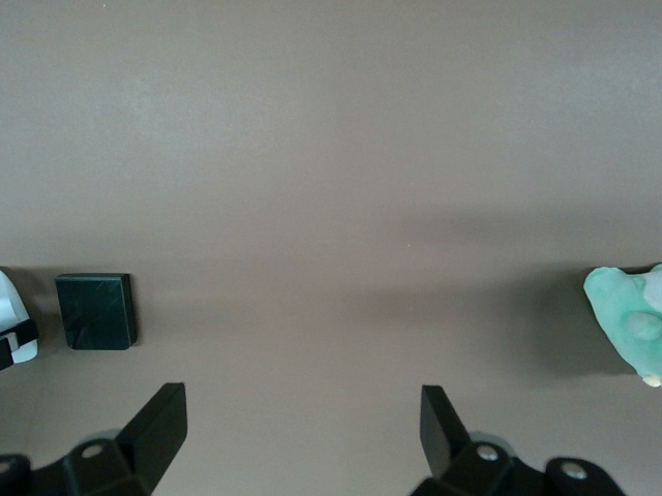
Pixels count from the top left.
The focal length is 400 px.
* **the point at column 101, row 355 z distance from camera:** 18.0 in
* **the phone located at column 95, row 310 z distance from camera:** 16.8 in
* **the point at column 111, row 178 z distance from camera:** 16.1 in
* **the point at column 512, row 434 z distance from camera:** 18.2 in
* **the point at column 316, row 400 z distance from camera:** 18.1 in
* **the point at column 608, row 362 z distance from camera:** 17.2 in
